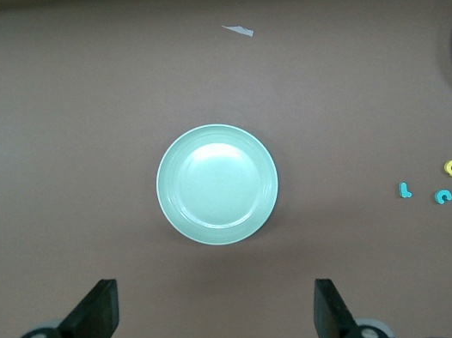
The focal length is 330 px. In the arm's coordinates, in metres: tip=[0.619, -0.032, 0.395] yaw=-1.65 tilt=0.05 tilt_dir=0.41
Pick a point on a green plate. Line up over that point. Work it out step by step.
Green plate: at (216, 185)
Spot straight below the gripper: (238, 188)
Error right in the image ≈ -0.036 m
Error up in the image ≈ 0.004 m
Image right, in the arm's axes = (cos(yaw), sin(yaw)) = (cos(-1.65), sin(-1.65)) = (-0.079, -0.997)
Image up, in the arm's axes = (-sin(yaw), cos(yaw)) = (0.997, -0.079)
Move = error right × image right + error up × image up = -0.036 × (-0.079, -0.997) + 0.004 × (0.997, -0.079) = (0.007, 0.036) m
Goal = tip + move = (0.619, -0.032) + (0.007, 0.036) = (0.626, 0.004) m
Distance to move = √(0.007² + 0.036²) = 0.037 m
Already lined up (within 0.02 m)? 0.037 ≥ 0.02, so no
